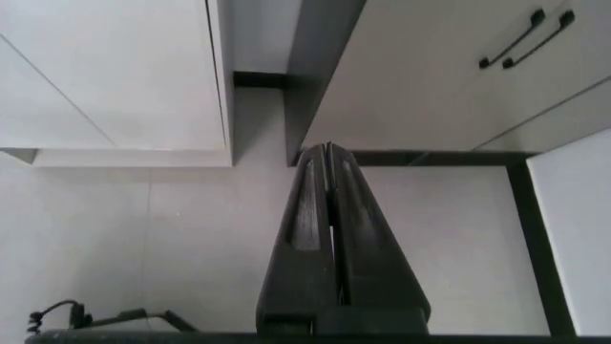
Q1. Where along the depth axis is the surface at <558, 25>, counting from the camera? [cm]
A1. about 47.2 cm

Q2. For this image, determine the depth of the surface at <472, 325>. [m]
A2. about 0.983 m

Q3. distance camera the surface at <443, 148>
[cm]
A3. about 92.8 cm

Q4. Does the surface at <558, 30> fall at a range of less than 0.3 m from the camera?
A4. no

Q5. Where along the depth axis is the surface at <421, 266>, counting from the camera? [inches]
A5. about 39.7 in

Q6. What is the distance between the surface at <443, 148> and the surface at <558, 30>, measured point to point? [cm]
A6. about 47.7 cm

